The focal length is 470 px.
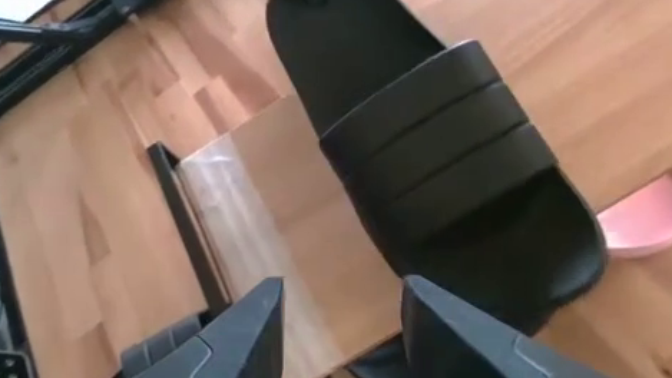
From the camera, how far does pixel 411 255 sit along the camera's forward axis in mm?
262

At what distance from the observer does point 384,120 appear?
251 millimetres

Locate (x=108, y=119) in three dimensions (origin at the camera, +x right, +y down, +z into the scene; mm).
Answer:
(-316, -96, 628)

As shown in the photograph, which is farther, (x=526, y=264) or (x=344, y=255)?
(x=344, y=255)

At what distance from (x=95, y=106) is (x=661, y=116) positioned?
2.132ft

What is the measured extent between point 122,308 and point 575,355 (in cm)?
43.8

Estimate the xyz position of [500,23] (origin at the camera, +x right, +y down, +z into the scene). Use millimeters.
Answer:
(116, -117, 344)

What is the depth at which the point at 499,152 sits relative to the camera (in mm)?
241

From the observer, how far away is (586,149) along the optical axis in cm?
28.7

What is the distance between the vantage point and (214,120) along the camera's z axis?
574 mm

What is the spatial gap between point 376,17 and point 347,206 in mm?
128

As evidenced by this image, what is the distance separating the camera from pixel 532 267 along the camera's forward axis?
247 millimetres

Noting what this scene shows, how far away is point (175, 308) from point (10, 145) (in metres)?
0.417

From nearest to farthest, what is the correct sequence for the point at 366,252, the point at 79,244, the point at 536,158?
the point at 536,158
the point at 366,252
the point at 79,244

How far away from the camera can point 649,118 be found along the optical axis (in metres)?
0.286

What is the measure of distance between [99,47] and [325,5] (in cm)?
52.7

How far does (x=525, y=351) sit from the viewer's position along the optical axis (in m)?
0.070

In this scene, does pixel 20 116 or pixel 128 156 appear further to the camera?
pixel 20 116

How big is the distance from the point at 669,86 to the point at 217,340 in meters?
0.320

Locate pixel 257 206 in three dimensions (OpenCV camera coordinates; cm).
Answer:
(-5.6, 1.3, 32.7)

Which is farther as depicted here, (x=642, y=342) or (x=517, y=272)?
(x=642, y=342)

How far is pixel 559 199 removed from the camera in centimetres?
25.2

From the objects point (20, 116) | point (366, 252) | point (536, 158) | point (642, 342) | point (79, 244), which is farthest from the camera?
point (20, 116)
